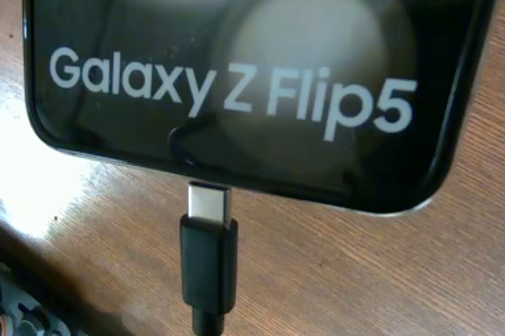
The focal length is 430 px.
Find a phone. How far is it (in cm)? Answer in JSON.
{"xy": [276, 83], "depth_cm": 6.0}
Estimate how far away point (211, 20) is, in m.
0.061
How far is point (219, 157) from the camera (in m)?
0.066
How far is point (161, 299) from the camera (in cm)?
31.8
